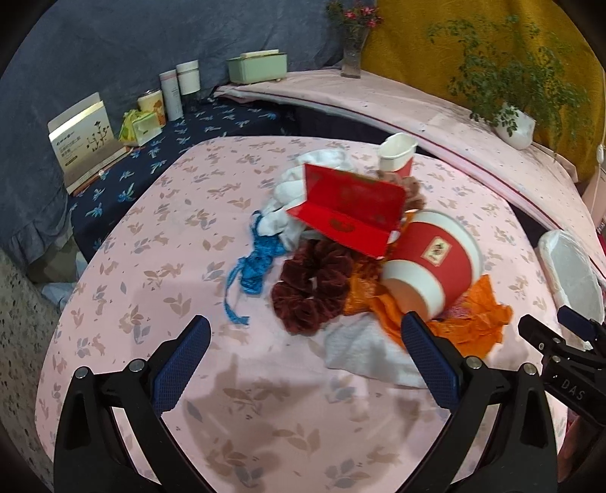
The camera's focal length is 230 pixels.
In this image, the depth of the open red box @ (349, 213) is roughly 21 centimetres.
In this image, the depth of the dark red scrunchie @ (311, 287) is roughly 19 centimetres.
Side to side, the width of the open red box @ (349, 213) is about 6 centimetres.
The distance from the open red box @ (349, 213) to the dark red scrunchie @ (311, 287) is 8 centimetres.
